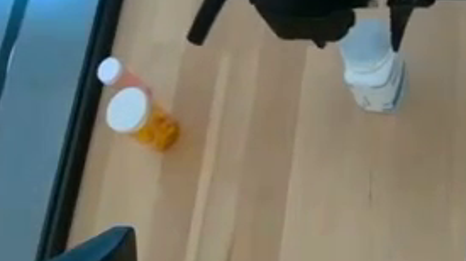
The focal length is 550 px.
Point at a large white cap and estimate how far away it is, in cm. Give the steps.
Location: (129, 107)
Edges: (128, 88), (128, 133)
Size in pixels = 133 − 88 = 45 px
Real size ≈ 4.4 cm
Depth = focal length × real size ÷ size in pixels = 550 × 4.4 ÷ 45 = 53.8 cm
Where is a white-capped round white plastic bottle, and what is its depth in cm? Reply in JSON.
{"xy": [373, 61], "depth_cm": 42.1}
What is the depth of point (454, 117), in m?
0.458
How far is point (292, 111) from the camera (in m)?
0.523
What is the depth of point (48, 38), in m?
1.997
